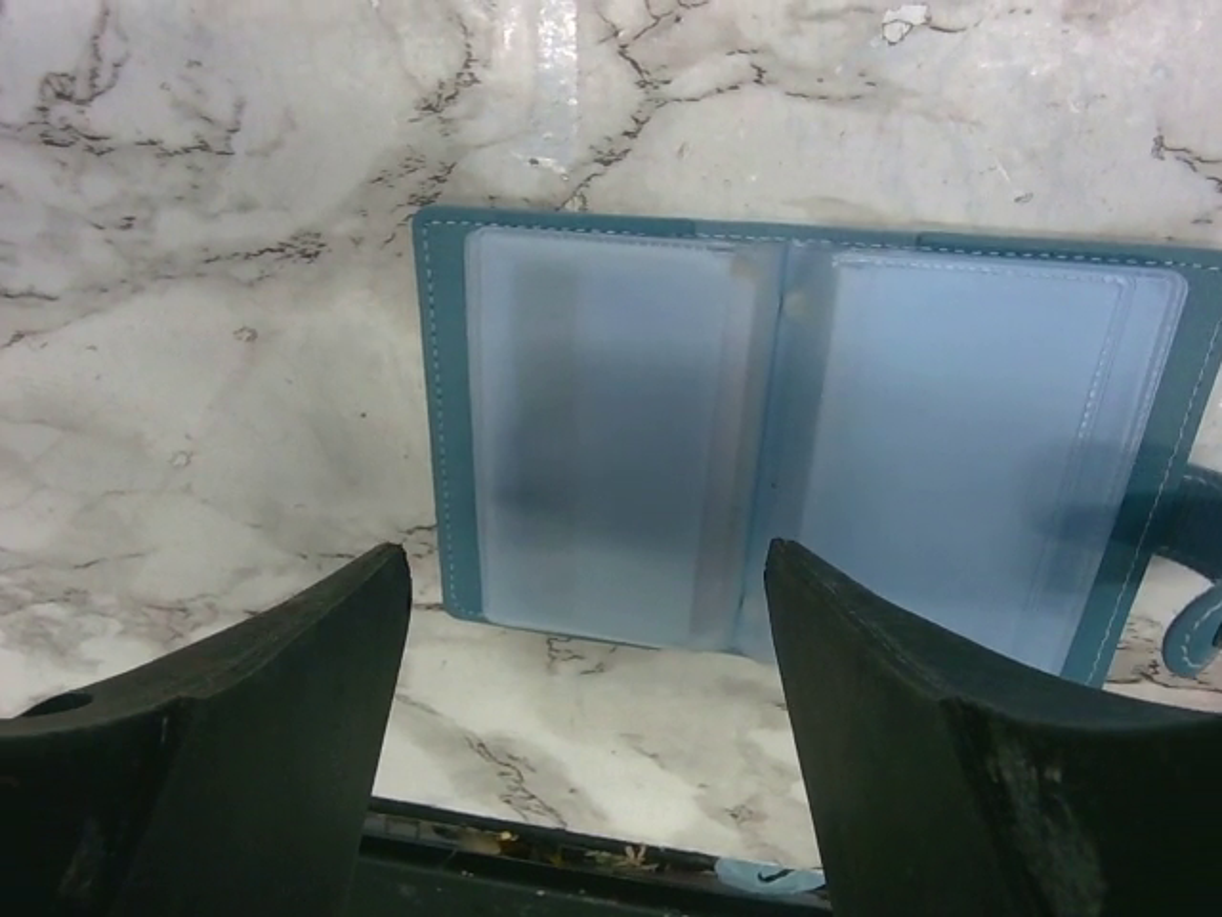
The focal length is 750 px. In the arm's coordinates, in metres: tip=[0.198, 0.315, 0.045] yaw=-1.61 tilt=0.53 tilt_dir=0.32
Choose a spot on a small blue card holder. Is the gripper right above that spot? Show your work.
Small blue card holder: at (948, 411)
Going straight down, the gripper lands at: (611, 508)
Offset right in the image ≈ 0.068 m
Offset up in the image ≈ 0.028 m
Image right, in the arm's axes = (cos(yaw), sin(yaw)) = (cos(-1.61), sin(-1.61)) = (-0.039, -0.999)
Image up, in the arm's axes = (-sin(yaw), cos(yaw)) = (0.999, -0.039)
Move = offset right × image right + offset up × image up = 0.068 × (-0.039, -0.999) + 0.028 × (0.999, -0.039) = (0.025, -0.069) m
New position = tip + move = (0.198, 0.315) + (0.025, -0.069) = (0.223, 0.246) m
Length of the move = √(0.025² + (-0.069)²) = 0.073 m
Lined up (within 0.02 m)? 0.073 ≥ 0.02, so no
